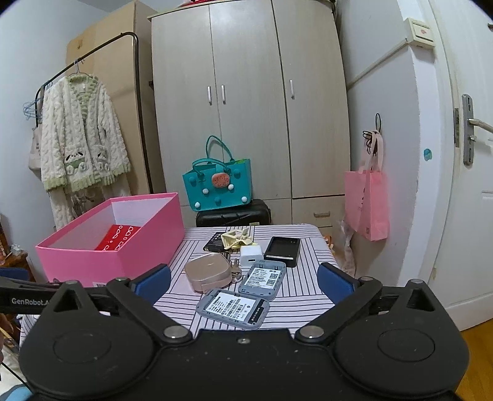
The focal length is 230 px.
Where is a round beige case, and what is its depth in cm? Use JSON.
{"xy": [208, 273], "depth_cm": 35.6}
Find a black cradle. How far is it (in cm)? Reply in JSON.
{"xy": [283, 250], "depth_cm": 43.8}
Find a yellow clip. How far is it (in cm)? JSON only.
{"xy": [236, 237], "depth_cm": 45.9}
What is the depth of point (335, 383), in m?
0.038
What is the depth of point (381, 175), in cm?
75.5
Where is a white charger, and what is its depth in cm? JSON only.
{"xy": [250, 254], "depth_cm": 42.0}
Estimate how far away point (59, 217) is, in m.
0.917
